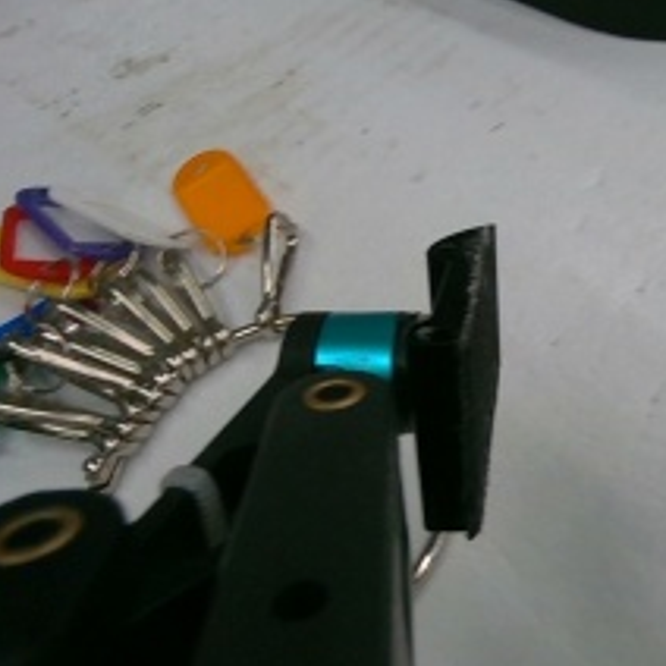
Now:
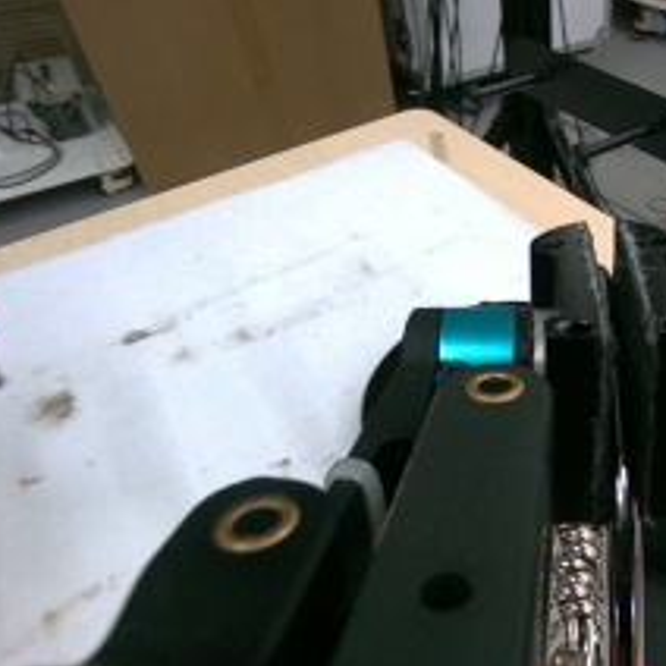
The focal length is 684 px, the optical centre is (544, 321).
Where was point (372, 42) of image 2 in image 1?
out of view
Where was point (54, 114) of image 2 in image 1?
out of view
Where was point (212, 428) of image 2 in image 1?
out of view
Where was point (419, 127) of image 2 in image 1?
out of view
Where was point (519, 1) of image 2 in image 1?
out of view
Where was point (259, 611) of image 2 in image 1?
on the gripper
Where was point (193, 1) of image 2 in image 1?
out of view
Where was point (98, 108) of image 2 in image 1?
out of view
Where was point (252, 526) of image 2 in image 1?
on the gripper
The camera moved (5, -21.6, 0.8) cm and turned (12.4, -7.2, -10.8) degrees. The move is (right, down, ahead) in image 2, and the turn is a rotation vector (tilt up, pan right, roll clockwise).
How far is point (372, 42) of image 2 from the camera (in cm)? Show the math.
Same point in image 1: out of view, so can't triangulate
Depth by eye ≈ 188.6 cm
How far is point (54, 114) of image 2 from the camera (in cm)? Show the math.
Same point in image 1: out of view, so can't triangulate
Depth by eye ≈ 180.3 cm
